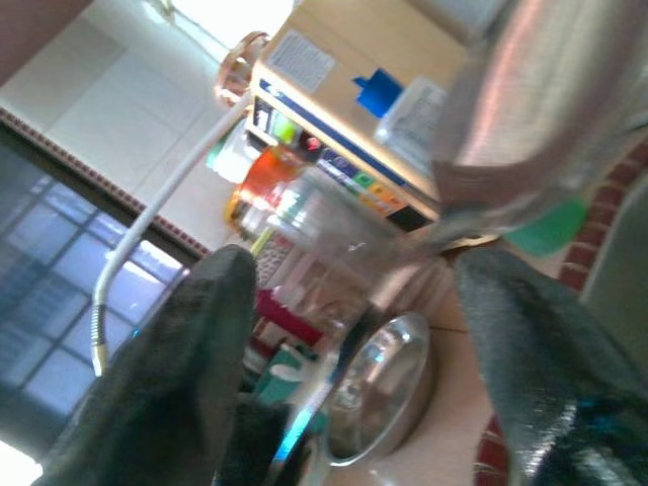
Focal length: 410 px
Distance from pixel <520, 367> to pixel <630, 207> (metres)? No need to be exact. 0.30
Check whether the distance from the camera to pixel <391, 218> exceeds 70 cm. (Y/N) N.
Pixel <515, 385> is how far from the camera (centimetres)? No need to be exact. 7
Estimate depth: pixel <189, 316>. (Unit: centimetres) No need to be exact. 7
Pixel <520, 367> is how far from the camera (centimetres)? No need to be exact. 7
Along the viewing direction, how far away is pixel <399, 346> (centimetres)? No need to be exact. 43
